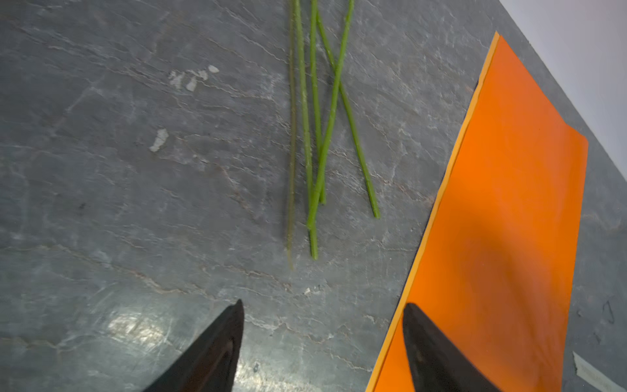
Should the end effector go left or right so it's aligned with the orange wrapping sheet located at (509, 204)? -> right
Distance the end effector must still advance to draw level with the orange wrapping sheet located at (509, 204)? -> about 0.208 m
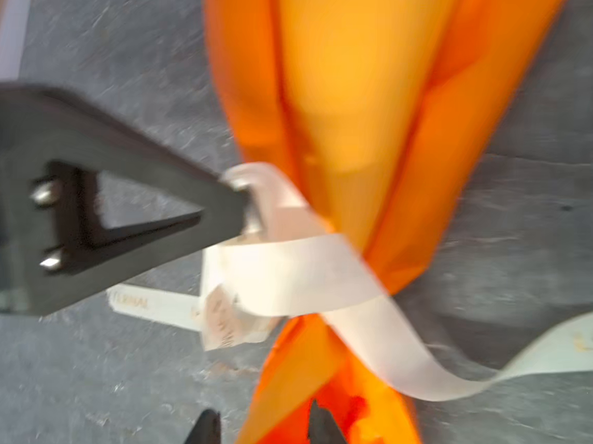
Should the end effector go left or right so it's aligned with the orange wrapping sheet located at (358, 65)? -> right
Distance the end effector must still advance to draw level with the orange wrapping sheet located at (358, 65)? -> about 0.100 m
